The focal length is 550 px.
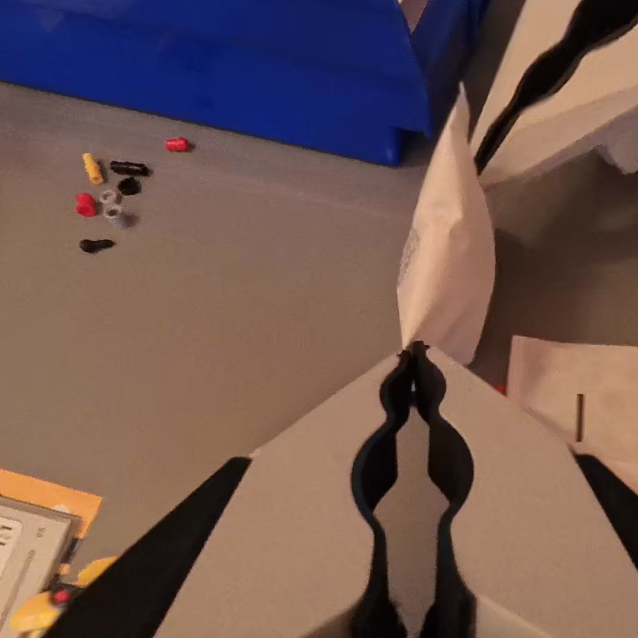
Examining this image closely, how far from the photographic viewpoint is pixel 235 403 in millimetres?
222

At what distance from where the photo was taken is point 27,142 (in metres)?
0.322

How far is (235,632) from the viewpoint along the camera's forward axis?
0.065 metres

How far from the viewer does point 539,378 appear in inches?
7.78

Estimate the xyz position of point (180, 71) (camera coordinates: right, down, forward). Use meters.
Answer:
(-0.054, -0.102, 0.276)

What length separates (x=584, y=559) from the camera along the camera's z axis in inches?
2.62

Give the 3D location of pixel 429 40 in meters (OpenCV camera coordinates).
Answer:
(0.047, -0.106, 0.233)

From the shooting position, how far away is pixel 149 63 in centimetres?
28.1

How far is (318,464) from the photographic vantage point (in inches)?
3.62

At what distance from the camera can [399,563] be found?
0.177 meters

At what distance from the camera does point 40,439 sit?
0.757ft
